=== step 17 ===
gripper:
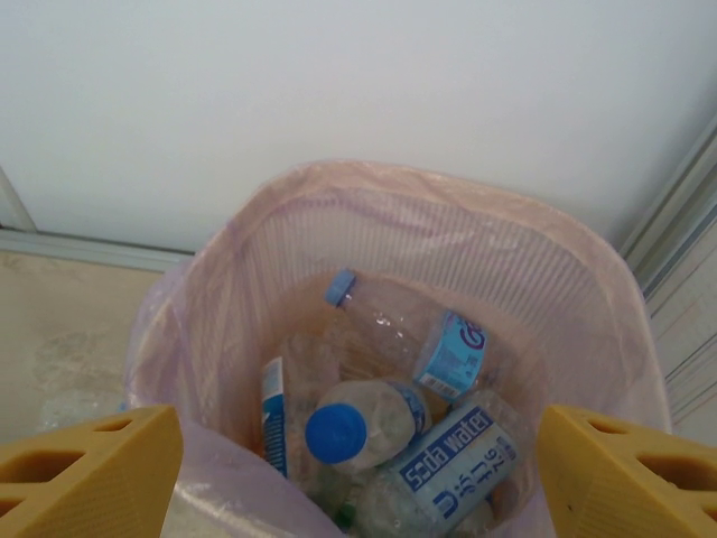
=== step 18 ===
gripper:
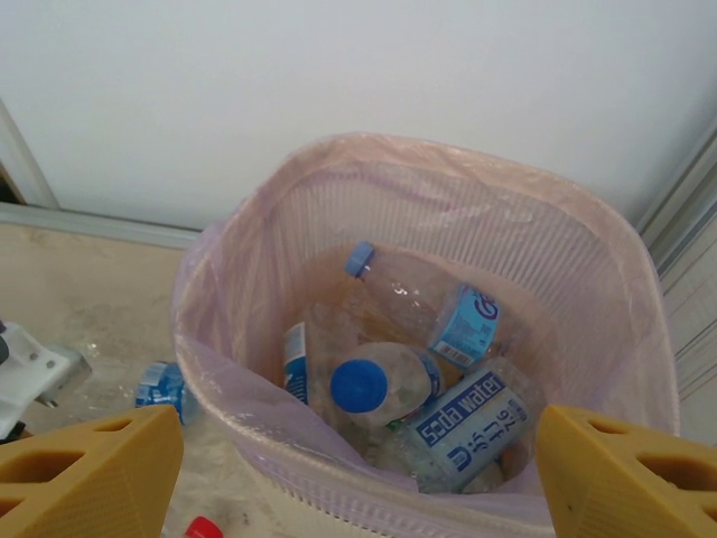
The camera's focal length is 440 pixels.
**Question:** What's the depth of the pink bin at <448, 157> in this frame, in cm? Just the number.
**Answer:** 32.7

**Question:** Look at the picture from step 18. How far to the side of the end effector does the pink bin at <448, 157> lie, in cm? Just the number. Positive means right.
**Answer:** +6.5

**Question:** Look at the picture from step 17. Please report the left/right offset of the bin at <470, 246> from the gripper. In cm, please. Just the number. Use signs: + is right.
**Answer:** +8.3

